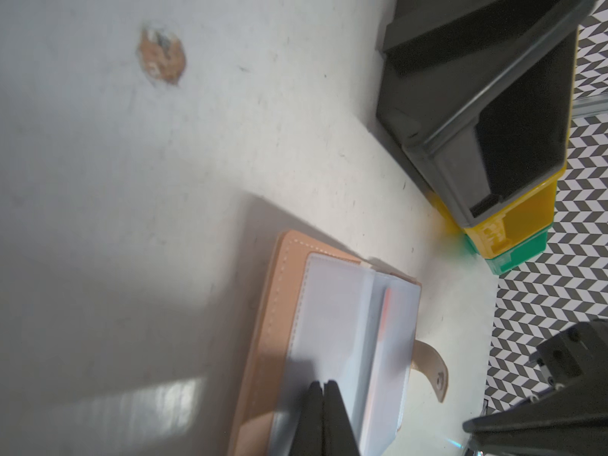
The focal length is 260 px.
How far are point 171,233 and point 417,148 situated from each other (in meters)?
0.098

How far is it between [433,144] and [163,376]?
122 mm

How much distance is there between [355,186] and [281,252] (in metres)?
0.064

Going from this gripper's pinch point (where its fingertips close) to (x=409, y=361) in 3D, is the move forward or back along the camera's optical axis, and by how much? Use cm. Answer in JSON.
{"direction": "forward", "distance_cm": 7.9}

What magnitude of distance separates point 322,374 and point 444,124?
10.5cm

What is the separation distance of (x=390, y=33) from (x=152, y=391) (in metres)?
0.165

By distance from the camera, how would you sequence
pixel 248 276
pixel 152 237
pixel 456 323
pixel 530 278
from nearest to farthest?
pixel 152 237 → pixel 248 276 → pixel 456 323 → pixel 530 278

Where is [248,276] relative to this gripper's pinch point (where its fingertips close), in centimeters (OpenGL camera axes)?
(-2.0, 4.0, 0.9)

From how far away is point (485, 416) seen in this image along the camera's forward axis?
133 millimetres

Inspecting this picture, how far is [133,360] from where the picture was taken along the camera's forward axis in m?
0.060

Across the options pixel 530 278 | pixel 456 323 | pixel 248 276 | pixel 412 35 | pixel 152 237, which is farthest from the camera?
pixel 530 278

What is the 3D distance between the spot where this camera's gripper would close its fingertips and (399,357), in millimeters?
90

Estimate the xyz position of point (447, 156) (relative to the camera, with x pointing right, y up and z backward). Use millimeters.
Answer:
(65, 30, -117)

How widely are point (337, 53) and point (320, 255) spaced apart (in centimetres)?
8.1

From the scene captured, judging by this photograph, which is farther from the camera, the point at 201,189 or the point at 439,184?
the point at 439,184

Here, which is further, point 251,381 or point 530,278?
point 530,278

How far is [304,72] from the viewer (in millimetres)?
98

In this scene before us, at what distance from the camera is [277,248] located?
0.080m

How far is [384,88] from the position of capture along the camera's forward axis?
13.5 centimetres

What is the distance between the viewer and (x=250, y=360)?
74mm

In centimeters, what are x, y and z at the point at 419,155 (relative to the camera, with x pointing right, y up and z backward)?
(5.0, 2.9, -11.2)

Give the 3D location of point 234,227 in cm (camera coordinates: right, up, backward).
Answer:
(-2.1, 0.0, -7.9)

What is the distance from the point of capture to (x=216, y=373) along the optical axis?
7.6 cm

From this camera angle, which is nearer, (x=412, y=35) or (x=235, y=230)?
(x=235, y=230)

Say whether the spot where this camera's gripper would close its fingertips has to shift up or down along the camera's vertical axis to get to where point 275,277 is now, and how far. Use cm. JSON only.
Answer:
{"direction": "up", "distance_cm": 4.1}

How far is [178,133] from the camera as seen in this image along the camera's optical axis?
0.217 feet

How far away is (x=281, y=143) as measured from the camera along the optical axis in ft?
0.299
